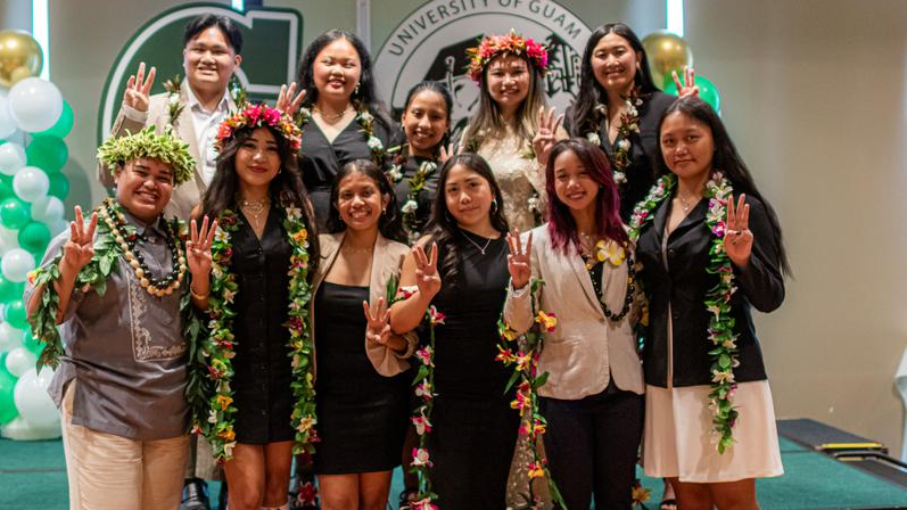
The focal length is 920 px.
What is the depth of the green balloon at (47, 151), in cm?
503.1
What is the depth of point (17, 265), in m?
4.855
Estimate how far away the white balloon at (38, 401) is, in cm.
481.6
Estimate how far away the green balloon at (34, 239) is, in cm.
487.5
